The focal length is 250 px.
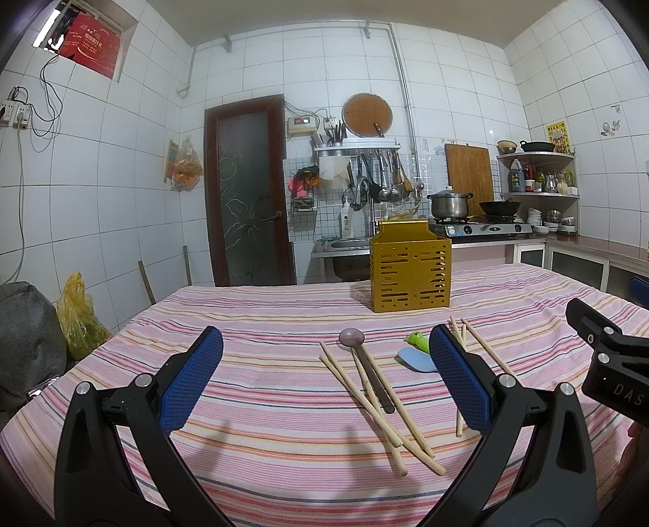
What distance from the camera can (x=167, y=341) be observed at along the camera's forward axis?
343 millimetres

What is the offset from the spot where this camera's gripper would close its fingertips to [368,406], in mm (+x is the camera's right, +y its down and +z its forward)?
(42, 109, 80)

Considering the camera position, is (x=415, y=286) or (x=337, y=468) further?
(x=415, y=286)

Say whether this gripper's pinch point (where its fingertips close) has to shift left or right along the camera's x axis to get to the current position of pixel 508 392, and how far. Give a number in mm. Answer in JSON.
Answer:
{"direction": "right", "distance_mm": 55}

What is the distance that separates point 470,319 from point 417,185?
147.7 centimetres

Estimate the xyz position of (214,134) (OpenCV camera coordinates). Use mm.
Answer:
(-858, -971, 1657)

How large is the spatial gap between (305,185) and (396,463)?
1680 millimetres

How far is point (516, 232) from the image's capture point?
121.9cm

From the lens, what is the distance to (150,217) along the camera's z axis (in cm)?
136.5

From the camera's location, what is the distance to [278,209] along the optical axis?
175.6 centimetres

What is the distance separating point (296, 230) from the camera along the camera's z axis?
1.769 meters

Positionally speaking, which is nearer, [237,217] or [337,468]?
[337,468]

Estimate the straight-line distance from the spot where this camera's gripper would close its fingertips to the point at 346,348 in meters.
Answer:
0.224

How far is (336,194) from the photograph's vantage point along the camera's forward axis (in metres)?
1.703

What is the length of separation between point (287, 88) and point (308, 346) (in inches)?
74.61

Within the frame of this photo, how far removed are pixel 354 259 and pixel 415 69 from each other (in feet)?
5.491

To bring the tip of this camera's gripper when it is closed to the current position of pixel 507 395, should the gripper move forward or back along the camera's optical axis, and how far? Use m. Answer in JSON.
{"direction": "back", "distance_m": 0.080}

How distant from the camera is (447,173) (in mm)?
1669

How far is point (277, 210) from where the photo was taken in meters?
1.760

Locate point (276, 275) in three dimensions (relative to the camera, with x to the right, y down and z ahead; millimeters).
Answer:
(-356, 130, 1854)

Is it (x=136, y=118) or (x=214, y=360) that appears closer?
(x=214, y=360)

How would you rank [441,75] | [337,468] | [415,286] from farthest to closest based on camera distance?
[441,75] > [415,286] > [337,468]

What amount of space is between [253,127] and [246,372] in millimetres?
1830

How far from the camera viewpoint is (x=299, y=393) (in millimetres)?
242

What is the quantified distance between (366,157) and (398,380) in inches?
63.48

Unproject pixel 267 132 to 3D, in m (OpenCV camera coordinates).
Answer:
(-0.416, -0.929, 1.652)

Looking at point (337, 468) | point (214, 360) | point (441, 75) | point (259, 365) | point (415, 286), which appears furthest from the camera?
point (441, 75)
